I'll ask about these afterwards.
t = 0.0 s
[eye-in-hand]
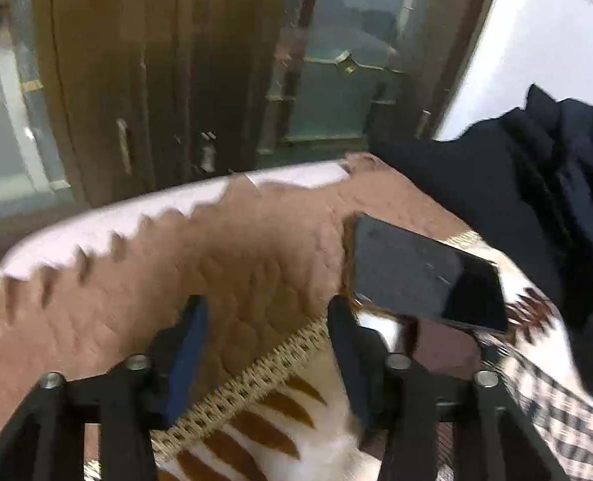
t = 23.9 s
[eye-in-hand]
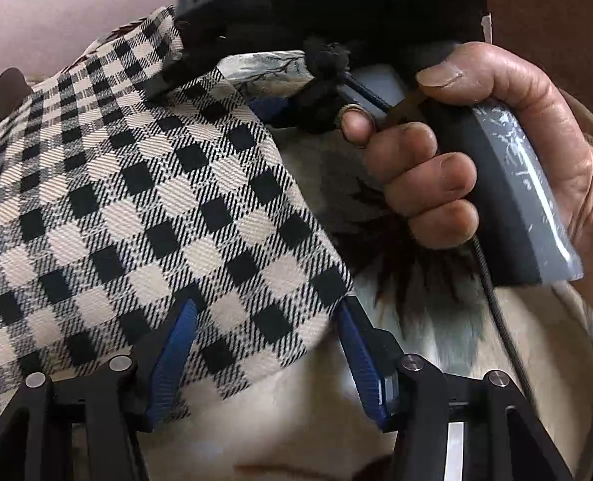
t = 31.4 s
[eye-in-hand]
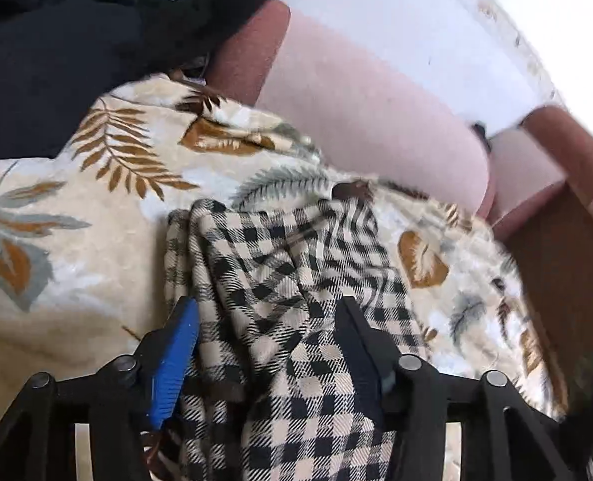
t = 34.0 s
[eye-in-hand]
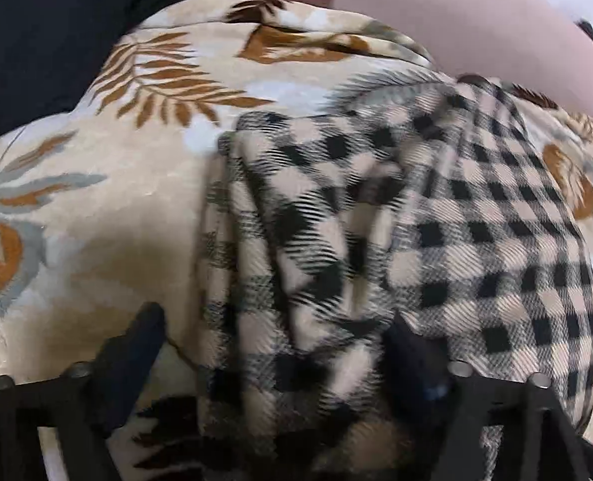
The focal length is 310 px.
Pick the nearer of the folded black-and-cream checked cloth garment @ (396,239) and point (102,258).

The folded black-and-cream checked cloth garment @ (396,239)

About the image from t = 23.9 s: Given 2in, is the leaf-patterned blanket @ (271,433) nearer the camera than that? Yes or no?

No

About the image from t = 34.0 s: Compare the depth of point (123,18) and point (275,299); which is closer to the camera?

Point (275,299)

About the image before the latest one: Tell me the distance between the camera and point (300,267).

Approx. 9.6in

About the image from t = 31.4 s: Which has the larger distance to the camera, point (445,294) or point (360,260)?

Point (445,294)

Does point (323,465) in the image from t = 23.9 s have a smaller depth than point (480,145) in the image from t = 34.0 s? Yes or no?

Yes

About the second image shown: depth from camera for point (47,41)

Approx. 10.4in

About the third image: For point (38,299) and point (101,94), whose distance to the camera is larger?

Point (101,94)

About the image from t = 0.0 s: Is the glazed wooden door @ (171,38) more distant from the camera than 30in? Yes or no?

No

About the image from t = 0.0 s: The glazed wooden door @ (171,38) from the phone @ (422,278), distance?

Approx. 18.8in

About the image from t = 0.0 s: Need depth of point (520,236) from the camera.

Approx. 9.7in

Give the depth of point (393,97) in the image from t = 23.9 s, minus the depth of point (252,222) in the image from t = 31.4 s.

-6.3in

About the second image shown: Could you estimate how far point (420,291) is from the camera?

Approx. 5.7in

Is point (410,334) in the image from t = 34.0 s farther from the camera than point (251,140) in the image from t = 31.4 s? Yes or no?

No

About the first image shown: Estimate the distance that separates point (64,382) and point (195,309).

Approx. 2.1in

